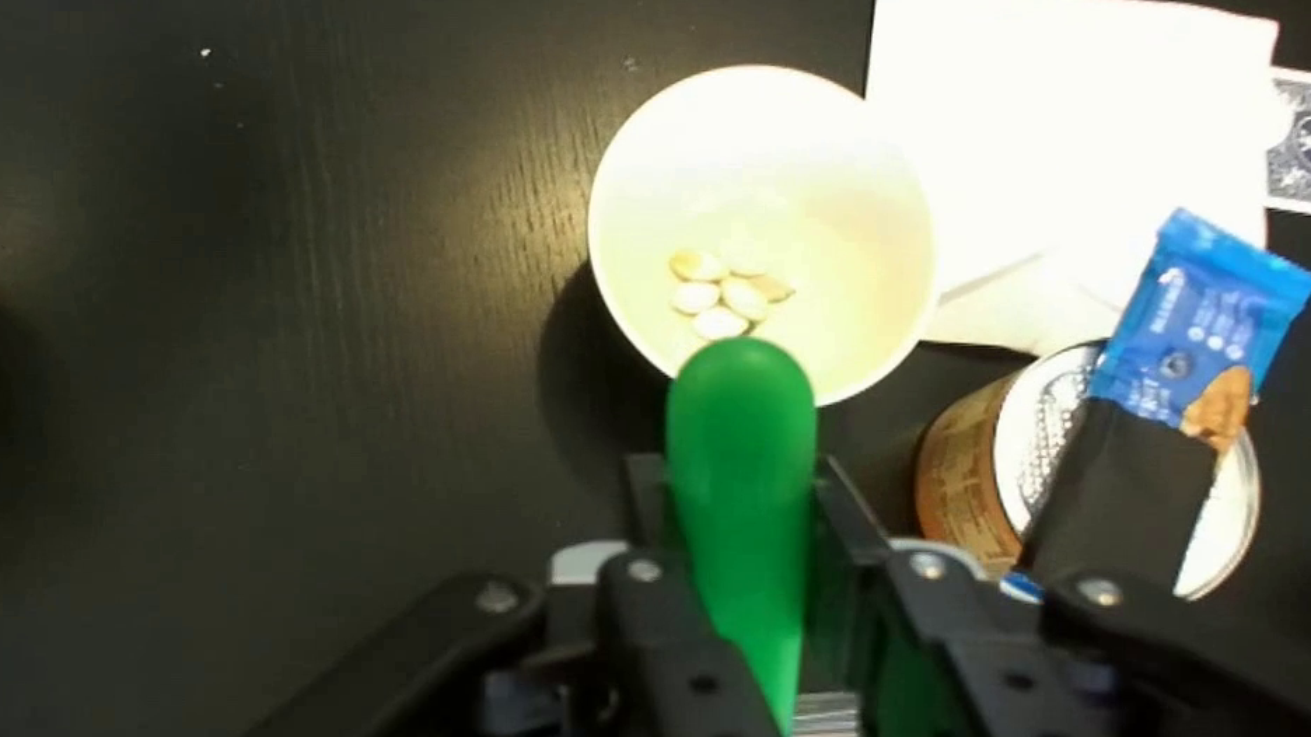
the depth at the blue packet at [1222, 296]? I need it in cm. about 32 cm
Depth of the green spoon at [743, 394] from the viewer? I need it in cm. about 15 cm
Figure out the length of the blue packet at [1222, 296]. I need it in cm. about 6 cm
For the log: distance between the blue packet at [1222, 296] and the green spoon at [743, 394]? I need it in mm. about 249 mm
